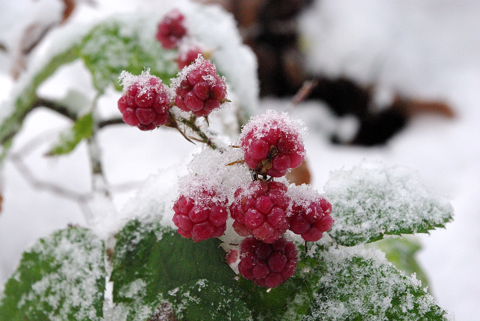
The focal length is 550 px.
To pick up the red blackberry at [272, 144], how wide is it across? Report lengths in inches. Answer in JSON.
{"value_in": 0.5}
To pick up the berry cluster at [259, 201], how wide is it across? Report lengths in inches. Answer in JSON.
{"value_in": 1.3}
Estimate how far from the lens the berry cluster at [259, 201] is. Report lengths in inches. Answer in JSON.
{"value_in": 4.5}
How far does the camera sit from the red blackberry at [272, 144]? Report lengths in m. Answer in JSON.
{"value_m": 0.116}
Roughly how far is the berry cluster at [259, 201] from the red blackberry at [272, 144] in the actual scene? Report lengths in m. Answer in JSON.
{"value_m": 0.012}
